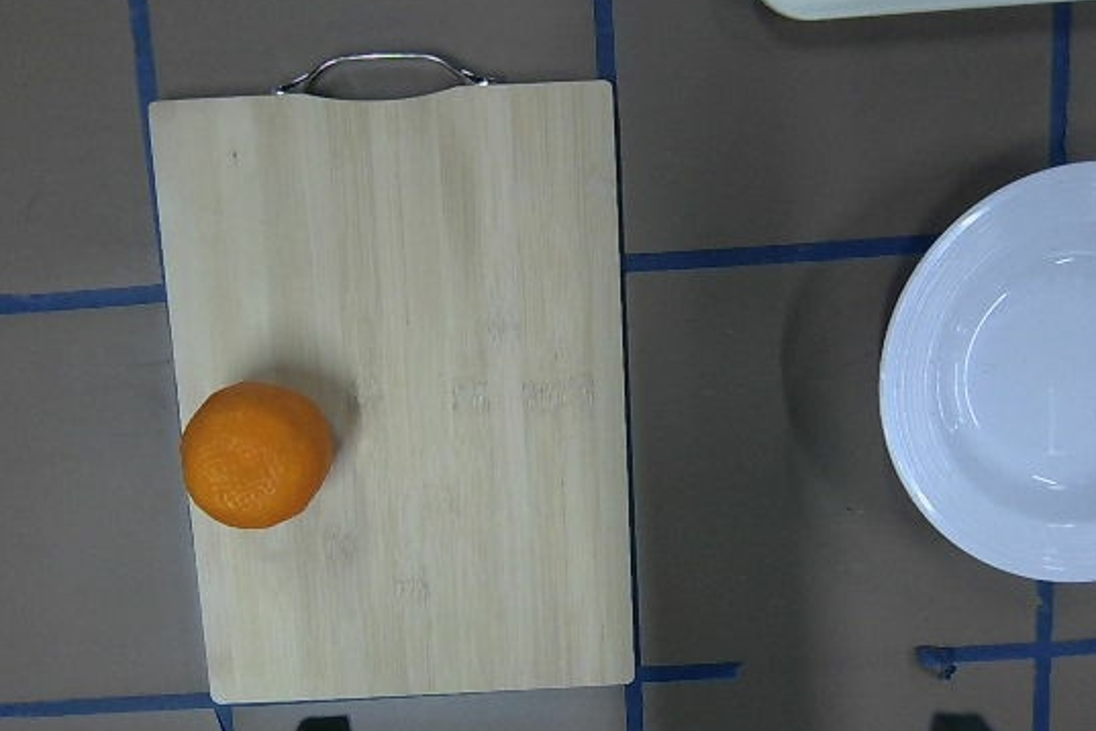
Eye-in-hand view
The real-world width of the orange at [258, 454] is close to 69 mm.
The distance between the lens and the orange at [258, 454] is 449 mm.
